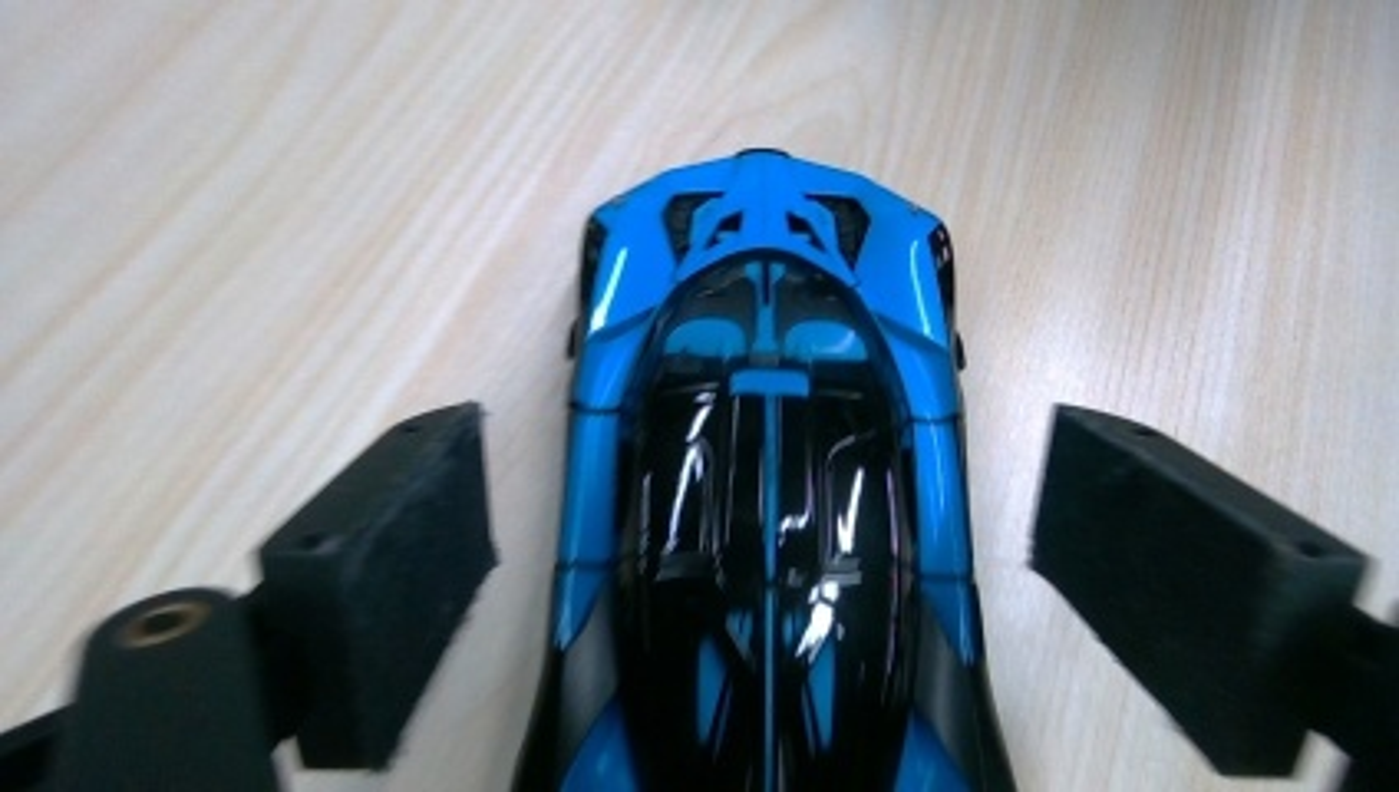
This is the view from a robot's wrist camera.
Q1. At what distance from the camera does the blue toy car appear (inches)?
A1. around 3.7 inches

